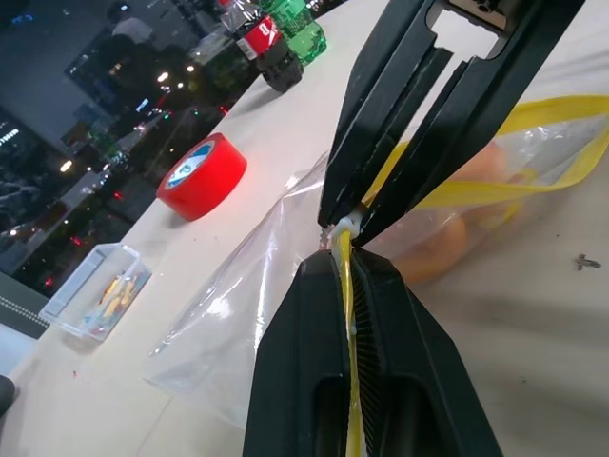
How far back from the lens is the spot at <370, 58> in centimetres? Reply in plain English.
Answer:
Looking through the camera, the spot at <370, 58> is about 8.9 centimeters away.
How far back from the lens is the spot at <344, 248> in centimetres? Reply in plain English.
Answer:
Looking through the camera, the spot at <344, 248> is about 8.6 centimeters away.
How far back from the lens is the spot at <579, 84> in centimetres? Reply in plain English.
Answer:
Looking through the camera, the spot at <579, 84> is about 18.9 centimeters away.
How far back from the lens is the spot at <357, 116> in centimetres? Reply in plain English.
Answer:
Looking through the camera, the spot at <357, 116> is about 9.1 centimeters away.
